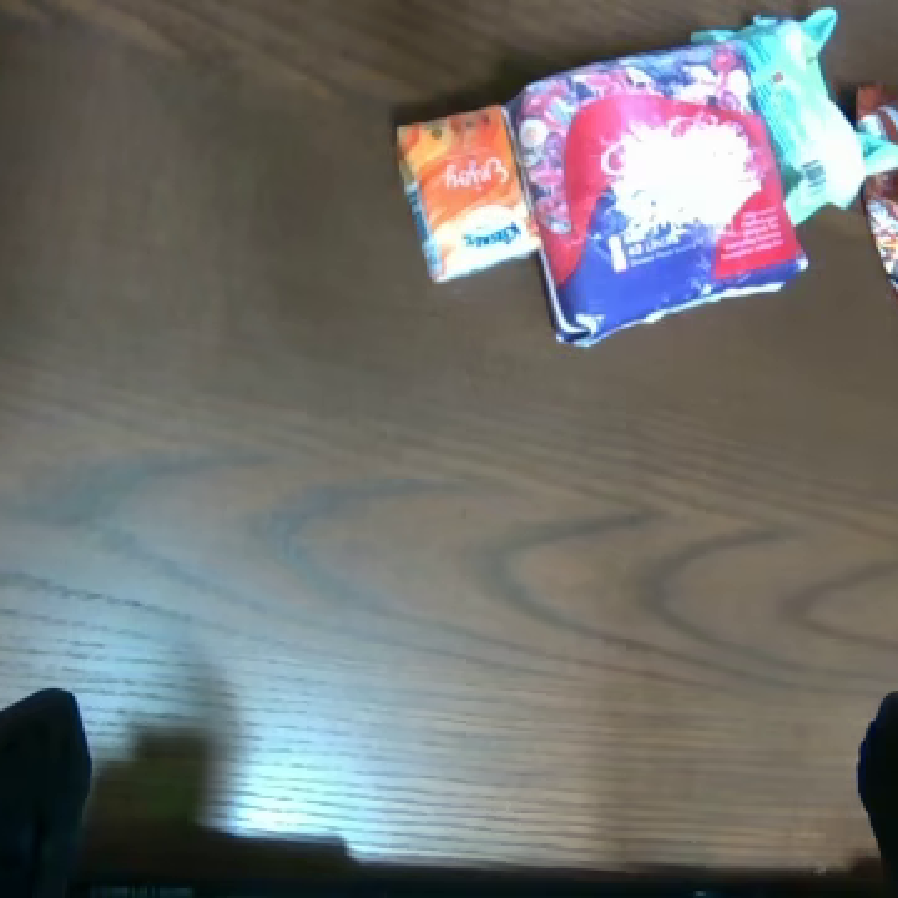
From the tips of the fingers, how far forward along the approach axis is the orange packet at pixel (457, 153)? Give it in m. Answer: 0.337 meters
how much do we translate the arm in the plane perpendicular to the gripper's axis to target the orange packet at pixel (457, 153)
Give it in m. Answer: Left 0.007 meters, up 0.030 meters
